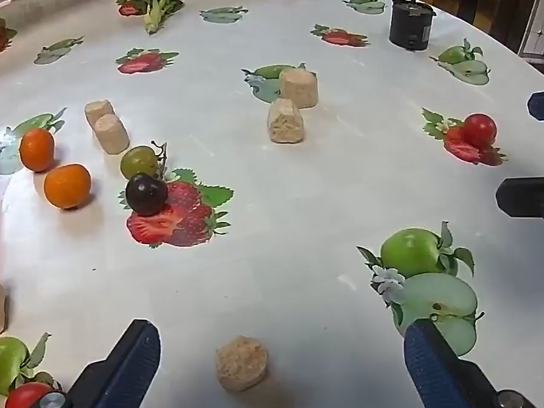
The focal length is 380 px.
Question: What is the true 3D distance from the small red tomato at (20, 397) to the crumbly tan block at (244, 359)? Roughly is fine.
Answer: It comes to 11 cm.

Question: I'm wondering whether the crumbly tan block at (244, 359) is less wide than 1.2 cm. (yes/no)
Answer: no

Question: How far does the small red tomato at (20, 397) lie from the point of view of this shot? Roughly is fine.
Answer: It's about 13 cm away.

